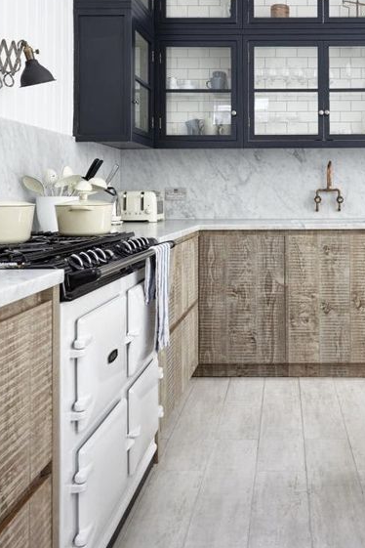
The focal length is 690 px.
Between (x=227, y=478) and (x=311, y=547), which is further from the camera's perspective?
(x=227, y=478)

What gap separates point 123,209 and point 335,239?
47.7 inches

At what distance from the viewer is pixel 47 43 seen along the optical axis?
3.14m

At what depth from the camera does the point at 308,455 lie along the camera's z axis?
8.99ft

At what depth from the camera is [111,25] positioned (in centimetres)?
352

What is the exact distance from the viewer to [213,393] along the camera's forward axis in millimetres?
3704

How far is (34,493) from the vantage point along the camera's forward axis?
1.35 metres

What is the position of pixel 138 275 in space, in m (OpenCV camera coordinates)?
(-0.15, 0.01, 2.28)

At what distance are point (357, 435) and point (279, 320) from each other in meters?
1.11

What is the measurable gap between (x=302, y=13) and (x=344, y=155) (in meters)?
0.96

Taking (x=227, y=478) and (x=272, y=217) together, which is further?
(x=272, y=217)

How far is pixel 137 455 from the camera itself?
2.26 m

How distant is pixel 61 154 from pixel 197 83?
1.16 m

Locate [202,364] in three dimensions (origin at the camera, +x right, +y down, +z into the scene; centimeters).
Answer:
(12, 53, 403)

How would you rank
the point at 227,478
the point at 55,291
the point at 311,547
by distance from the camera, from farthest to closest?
the point at 227,478 → the point at 311,547 → the point at 55,291

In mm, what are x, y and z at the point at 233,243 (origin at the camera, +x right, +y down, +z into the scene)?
(295, -175, 3937)

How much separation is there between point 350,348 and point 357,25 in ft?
6.27

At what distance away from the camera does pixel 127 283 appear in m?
2.11

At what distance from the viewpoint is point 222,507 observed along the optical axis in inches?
90.9

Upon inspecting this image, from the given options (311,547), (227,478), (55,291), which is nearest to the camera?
(55,291)

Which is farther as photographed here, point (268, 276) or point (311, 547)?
point (268, 276)

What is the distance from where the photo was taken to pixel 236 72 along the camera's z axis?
13.3 feet

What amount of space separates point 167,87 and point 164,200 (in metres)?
0.79
